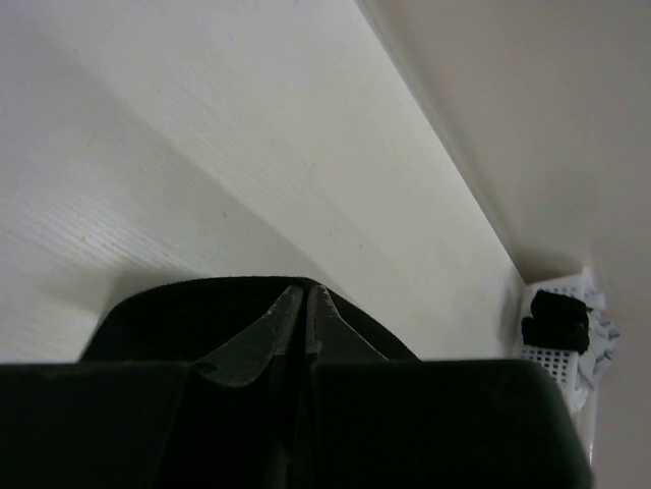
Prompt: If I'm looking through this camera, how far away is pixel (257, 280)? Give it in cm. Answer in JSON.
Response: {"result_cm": 27.0}

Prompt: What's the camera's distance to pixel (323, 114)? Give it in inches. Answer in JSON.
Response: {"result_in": 13.5}

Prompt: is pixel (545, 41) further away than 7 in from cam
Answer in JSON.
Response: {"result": true}

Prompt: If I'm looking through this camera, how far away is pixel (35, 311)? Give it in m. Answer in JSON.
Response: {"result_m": 0.189}

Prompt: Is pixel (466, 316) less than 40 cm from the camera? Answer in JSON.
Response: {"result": false}

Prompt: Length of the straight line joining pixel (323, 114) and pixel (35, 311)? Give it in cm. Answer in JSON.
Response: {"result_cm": 25.5}

